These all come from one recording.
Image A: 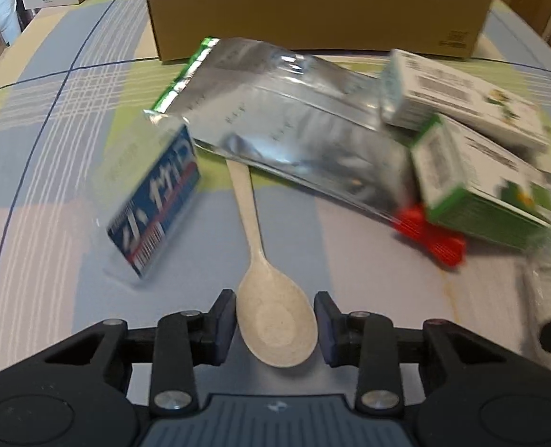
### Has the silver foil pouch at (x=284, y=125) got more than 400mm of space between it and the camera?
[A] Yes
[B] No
B

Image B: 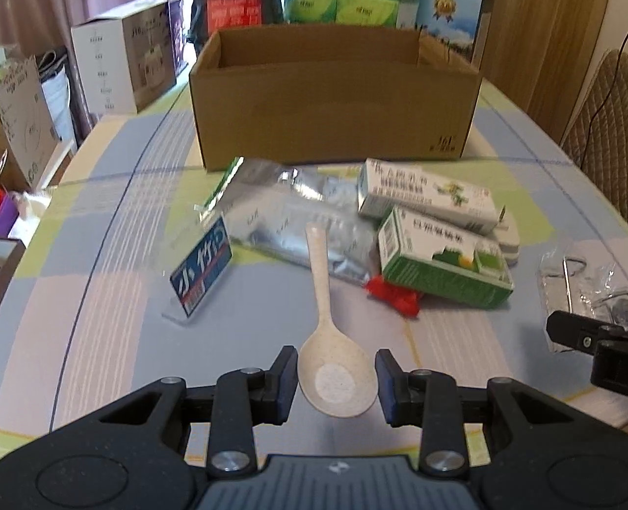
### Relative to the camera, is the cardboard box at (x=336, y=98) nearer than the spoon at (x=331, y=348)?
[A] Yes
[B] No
B

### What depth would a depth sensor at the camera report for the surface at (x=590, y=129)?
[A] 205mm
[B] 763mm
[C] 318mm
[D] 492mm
B

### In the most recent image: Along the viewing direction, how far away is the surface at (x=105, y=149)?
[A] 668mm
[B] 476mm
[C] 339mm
B

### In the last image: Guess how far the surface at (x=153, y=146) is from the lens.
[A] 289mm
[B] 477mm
B

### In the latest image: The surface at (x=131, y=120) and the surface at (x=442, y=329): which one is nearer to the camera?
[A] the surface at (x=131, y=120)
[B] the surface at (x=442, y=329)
B

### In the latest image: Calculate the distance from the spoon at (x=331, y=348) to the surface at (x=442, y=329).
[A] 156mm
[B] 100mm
A

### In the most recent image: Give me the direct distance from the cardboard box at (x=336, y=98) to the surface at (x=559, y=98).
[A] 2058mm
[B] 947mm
B

